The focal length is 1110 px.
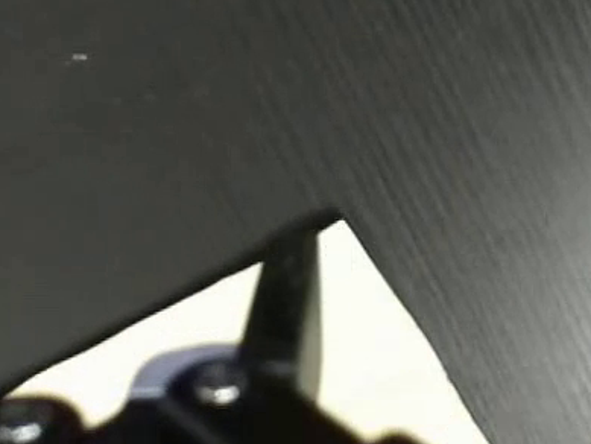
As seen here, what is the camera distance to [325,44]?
0.962 ft

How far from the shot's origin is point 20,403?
0.113 meters

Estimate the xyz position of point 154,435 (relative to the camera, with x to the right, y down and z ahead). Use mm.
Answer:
(-14, 22, 117)

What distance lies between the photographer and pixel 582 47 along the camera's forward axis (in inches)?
11.33

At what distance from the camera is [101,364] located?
0.335m

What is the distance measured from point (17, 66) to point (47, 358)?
88mm

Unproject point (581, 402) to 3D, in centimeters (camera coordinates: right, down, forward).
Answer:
(8.6, 5.4, 33.1)

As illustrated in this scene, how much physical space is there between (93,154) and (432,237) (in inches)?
3.79

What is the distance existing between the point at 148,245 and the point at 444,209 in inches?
3.31

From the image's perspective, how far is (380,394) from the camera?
330 millimetres

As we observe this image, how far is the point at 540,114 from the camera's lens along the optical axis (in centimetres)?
29.6

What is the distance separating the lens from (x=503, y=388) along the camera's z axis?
0.331 metres

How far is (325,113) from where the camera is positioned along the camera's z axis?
30.1 cm

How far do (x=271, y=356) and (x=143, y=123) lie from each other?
0.189 meters

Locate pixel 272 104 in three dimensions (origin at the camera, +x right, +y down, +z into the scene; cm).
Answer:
(-0.6, -3.2, 30.1)

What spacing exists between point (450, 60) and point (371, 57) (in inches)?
0.83

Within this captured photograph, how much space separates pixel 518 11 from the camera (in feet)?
0.937
